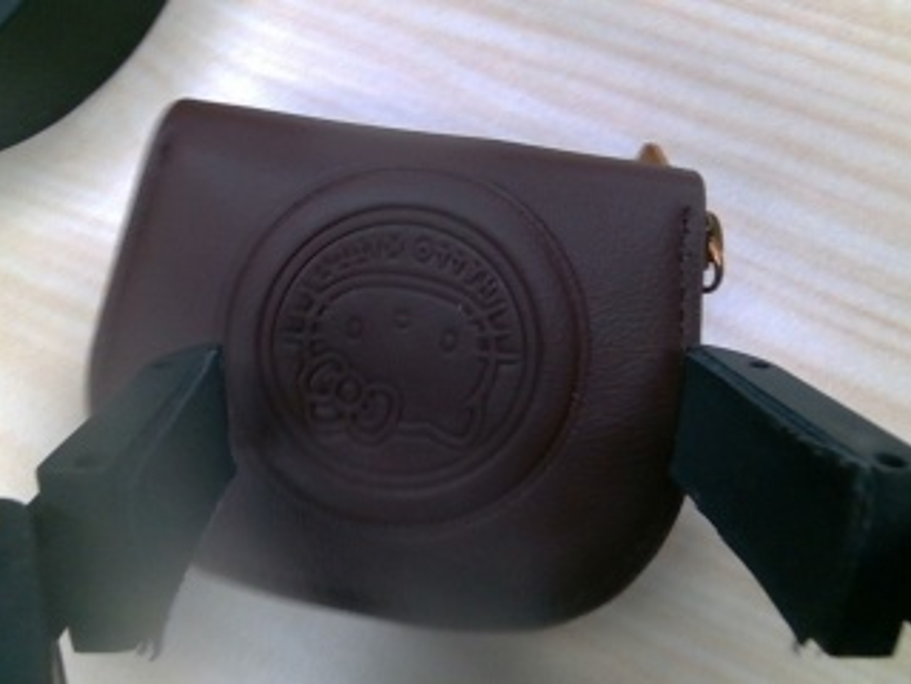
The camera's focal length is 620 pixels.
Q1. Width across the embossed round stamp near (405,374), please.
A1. 6.1 cm

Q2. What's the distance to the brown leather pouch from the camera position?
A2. 10.6 cm

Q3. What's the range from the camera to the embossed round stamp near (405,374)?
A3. 10.8 cm

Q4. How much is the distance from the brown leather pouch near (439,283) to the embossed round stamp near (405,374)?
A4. 1.7 cm

